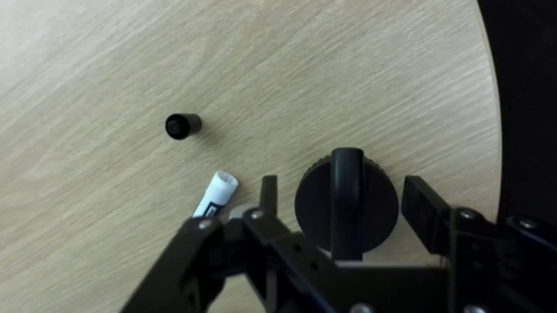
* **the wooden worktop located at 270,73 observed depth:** 0.228 meters.
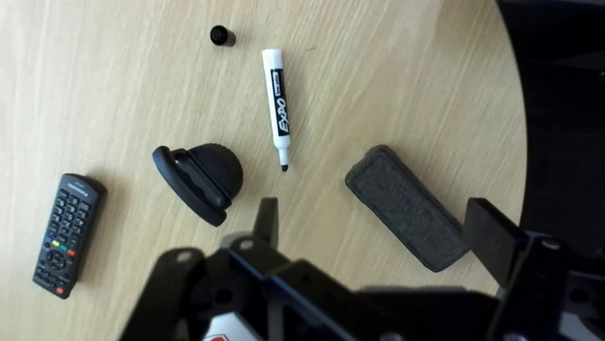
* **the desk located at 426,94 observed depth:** 0.324 meters.
